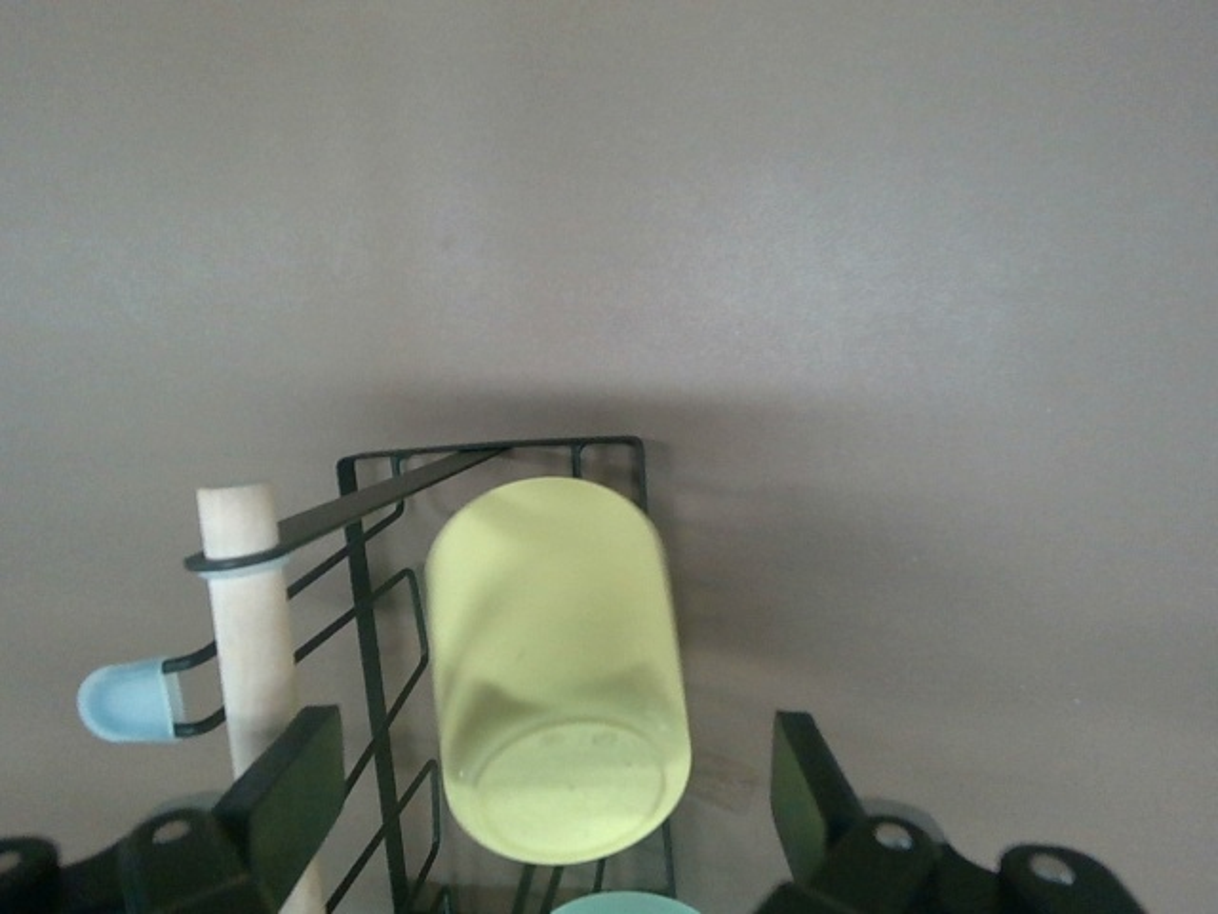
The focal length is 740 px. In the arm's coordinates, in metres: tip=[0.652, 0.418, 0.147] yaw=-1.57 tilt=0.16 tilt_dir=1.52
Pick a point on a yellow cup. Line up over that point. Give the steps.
Yellow cup: pixel (556, 661)
Where the gripper would land: (565, 728)
Offset right in the picture ≈ -0.003 m
Offset up in the picture ≈ 0.013 m
Picture right, in the arm's axes = (cos(yaw), sin(yaw)) = (cos(-1.57), sin(-1.57)) = (0.001, -1.000)
Picture up, in the arm's axes = (-sin(yaw), cos(yaw)) = (1.000, 0.001)
Move = offset right · picture right + offset up · picture up = -0.003 · (0.001, -1.000) + 0.013 · (1.000, 0.001) = (0.013, 0.003) m
Goal = tip + move = (0.652, 0.418) + (0.013, 0.003) = (0.665, 0.421) m
Length of the move = √(0.013² + 0.003²) = 0.013 m
Lined up already (within 0.02 m)? 0.013 < 0.02, so yes
